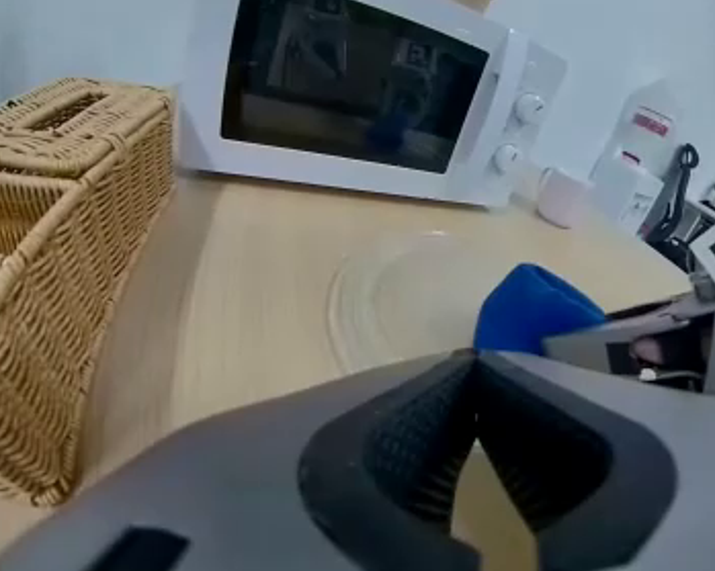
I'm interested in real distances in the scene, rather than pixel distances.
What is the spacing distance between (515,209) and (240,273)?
1.443 ft

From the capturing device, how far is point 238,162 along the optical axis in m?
0.339

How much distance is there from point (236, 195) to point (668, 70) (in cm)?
207.9

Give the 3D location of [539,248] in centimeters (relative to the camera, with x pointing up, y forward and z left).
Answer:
(4.3, 39.2, -25.6)

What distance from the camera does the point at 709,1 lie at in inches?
18.47

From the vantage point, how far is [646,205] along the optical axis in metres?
1.151

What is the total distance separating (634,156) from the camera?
1041 millimetres

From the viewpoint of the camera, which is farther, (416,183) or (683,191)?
(683,191)

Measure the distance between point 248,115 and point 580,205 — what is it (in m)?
0.520

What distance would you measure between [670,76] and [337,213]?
202.9 cm

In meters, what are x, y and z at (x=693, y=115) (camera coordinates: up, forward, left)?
(1.016, 1.016, -2.155)

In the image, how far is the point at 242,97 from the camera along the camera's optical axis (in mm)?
290

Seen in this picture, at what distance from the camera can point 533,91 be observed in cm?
29.3

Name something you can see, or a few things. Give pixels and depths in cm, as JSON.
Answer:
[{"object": "cloth", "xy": [531, 305], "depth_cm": 19.2}]

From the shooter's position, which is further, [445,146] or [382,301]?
[445,146]

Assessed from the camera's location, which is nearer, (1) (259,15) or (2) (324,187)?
(1) (259,15)

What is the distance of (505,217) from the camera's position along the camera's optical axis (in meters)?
0.447

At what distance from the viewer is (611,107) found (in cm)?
98.8
